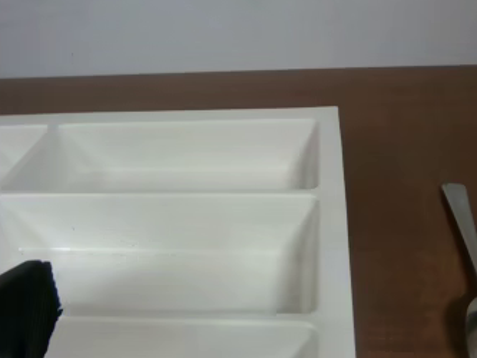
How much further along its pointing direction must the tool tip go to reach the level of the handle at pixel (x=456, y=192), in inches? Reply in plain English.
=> Ignoring sideways offset, the handle at pixel (x=456, y=192) is ahead of the fingertips along the approach axis by 9.7 in.
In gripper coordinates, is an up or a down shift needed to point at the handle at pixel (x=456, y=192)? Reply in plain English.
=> In the end effector's frame, the vertical direction toward the handle at pixel (x=456, y=192) is down.
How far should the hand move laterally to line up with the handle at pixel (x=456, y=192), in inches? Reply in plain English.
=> The left/right displacement of the handle at pixel (x=456, y=192) relative to the tool tip is 5.8 in right.
